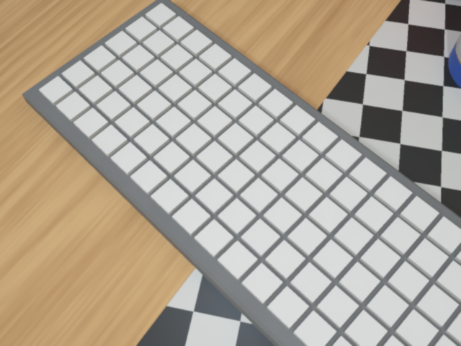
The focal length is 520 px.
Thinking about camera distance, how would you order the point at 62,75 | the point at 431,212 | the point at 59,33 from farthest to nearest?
the point at 59,33, the point at 62,75, the point at 431,212

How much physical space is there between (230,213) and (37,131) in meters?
0.150

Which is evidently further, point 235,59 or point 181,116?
point 235,59

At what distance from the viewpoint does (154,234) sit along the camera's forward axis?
32.1 cm

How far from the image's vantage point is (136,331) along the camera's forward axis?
29.4cm

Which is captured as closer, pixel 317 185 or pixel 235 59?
pixel 317 185

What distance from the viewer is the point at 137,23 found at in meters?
0.380

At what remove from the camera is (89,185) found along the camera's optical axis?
0.337 metres

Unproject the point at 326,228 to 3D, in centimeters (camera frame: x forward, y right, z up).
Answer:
(30.3, 5.6, -3.2)

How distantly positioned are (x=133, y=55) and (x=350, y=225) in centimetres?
18.8

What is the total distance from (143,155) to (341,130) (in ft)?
0.420

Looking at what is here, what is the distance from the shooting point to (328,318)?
0.924 feet

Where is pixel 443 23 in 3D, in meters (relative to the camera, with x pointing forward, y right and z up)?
(0.400, 0.163, 0.114)

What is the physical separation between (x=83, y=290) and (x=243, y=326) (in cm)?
9.5

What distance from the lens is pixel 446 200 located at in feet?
1.083

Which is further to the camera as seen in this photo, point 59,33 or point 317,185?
point 59,33

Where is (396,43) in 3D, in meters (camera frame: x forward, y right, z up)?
(0.391, 0.124, 0.097)

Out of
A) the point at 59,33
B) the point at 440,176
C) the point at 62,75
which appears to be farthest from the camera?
the point at 59,33

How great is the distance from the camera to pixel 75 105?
13.63 inches

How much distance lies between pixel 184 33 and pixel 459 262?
0.235 metres

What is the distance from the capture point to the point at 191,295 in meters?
0.303

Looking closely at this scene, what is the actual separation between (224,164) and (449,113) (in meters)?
0.163

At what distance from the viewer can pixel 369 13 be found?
0.405 meters
